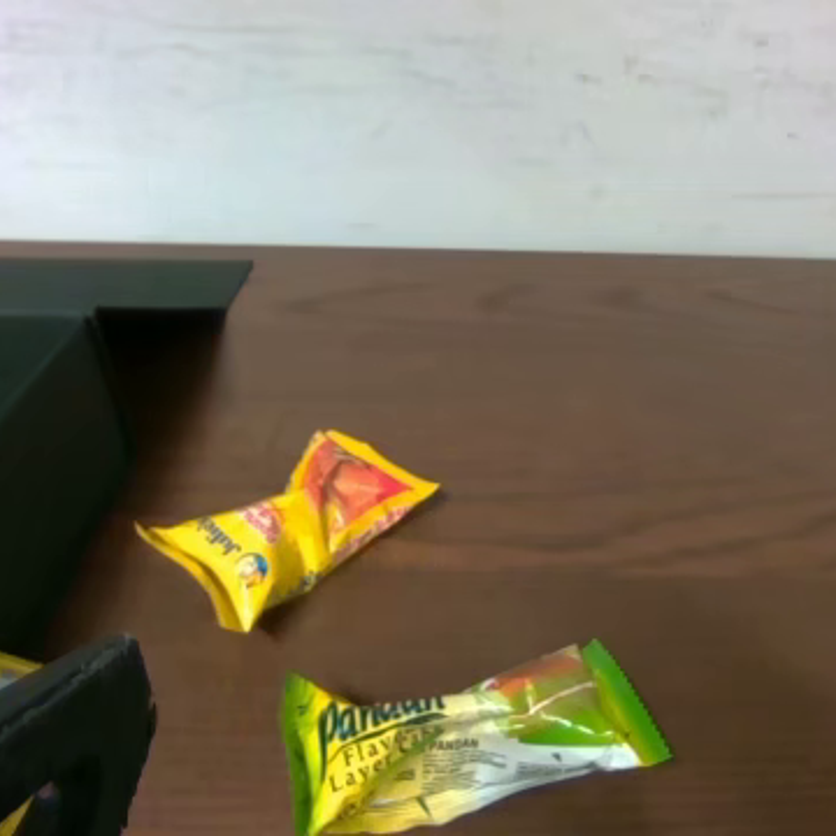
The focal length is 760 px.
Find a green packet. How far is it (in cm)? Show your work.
Pixel: (412, 762)
Edges: (289, 759), (652, 720)
Size in pixels = √((652 − 289)² + (759 − 720)²) = 365 px
Real size ≈ 11.7 cm
Distance from the camera = focal length × real size / size in pixels = 760 × 11.7 / 365 = 24.4 cm
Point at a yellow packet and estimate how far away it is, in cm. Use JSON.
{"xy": [258, 549], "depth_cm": 28.9}
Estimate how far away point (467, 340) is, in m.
0.488
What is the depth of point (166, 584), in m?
0.315
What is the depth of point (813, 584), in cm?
32.5
